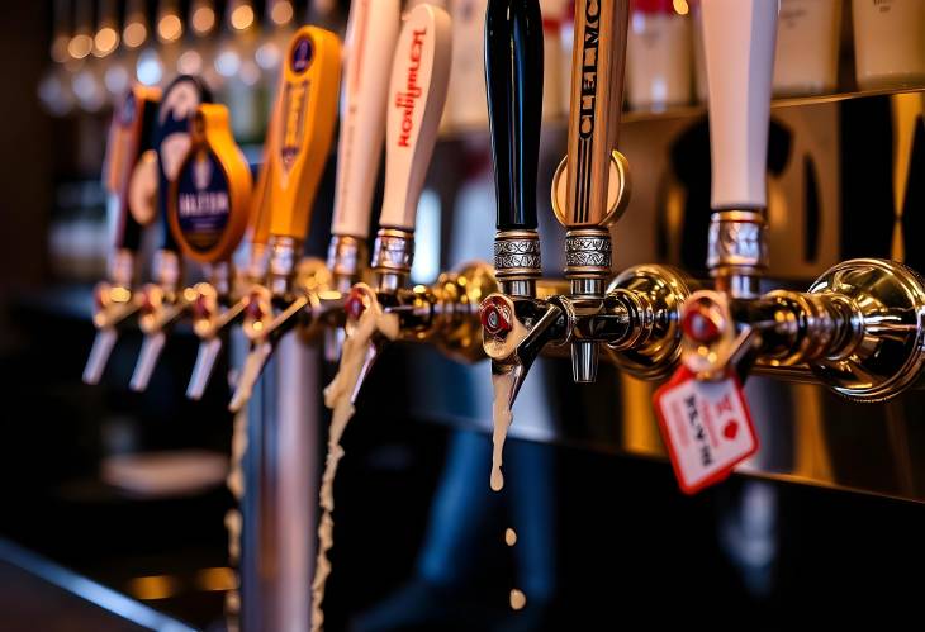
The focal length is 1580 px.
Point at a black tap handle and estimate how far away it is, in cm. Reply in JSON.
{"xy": [172, 139], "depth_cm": 149.1}
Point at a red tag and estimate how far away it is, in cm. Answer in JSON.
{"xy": [705, 428], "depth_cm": 96.5}
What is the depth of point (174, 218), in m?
1.471
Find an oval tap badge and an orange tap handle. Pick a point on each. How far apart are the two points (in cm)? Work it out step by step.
Oval tap badge: pixel (210, 190), depth ~ 143.0 cm
Orange tap handle: pixel (302, 128), depth ~ 133.1 cm
Difference in the image plane ~ 10.3 cm
Depth difference = 143.0 - 133.1 = 9.9 cm
Distance = sqrt(difference in the image plane**2 + depth difference**2) = sqrt(10.3**2 + 9.9**2) = 14.3 cm
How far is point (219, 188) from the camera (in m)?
1.424
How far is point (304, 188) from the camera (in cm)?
133.8
